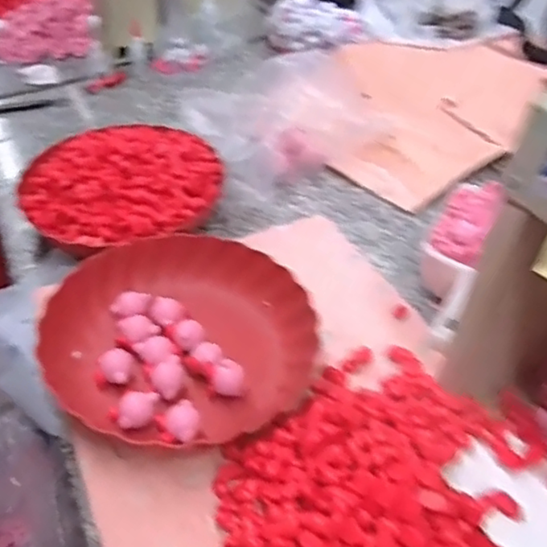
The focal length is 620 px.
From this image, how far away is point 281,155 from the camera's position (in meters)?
0.754

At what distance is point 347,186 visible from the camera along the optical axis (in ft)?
2.567

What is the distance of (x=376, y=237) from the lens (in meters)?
0.711

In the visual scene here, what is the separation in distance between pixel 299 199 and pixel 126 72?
44.1cm

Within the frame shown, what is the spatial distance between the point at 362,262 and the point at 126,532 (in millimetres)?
366

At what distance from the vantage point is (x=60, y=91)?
3.174ft

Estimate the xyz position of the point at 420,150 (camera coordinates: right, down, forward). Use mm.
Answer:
(176, -151, 793)

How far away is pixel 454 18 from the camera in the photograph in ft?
3.619

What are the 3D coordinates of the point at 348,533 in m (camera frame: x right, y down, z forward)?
(0.048, 0.171, 0.414)

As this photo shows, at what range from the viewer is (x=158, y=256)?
24.33 inches

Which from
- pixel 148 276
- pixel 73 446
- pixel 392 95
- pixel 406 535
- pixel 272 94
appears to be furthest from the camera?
pixel 392 95

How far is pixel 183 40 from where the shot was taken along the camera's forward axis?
101.2 centimetres

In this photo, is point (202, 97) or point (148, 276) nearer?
point (148, 276)

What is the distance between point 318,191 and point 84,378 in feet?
1.246

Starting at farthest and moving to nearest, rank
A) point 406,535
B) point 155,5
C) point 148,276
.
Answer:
point 155,5
point 148,276
point 406,535

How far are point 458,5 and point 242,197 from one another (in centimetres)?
61.1

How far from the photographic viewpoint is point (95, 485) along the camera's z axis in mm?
480

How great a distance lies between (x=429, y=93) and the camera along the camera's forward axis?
0.904m

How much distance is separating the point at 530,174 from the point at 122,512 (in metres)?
0.373

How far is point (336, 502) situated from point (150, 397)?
17.5 cm

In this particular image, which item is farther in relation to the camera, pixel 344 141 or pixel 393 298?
pixel 344 141

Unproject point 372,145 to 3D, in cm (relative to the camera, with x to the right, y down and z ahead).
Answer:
(11.9, -15.8, 78.8)
